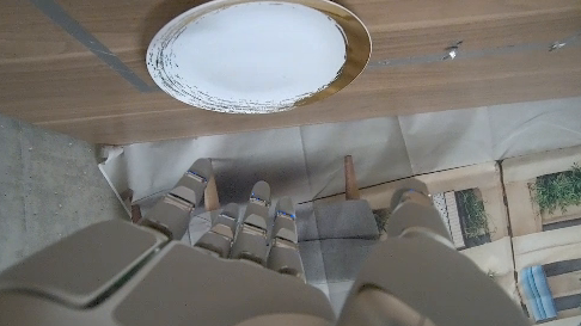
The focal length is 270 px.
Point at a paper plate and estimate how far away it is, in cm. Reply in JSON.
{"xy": [260, 53], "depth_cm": 31.5}
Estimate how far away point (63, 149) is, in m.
0.52
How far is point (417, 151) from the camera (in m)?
0.64
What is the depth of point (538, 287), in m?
0.69
